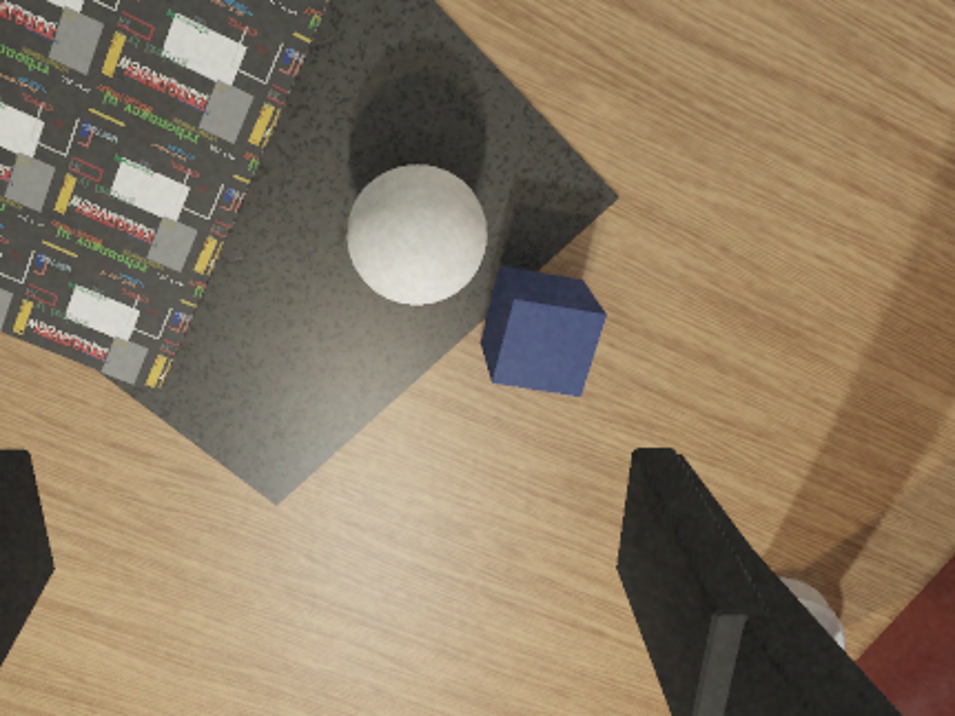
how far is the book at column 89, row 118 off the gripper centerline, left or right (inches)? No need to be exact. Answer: Left 5 in
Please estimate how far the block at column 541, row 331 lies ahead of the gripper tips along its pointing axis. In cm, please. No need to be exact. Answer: 24 cm
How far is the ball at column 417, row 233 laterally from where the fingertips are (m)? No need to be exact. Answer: Right 0.02 m
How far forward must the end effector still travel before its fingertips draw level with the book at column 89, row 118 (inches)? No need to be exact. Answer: 10 in
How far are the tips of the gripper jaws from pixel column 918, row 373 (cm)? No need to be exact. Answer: 44 cm
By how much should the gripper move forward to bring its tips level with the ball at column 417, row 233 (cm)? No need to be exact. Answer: 22 cm
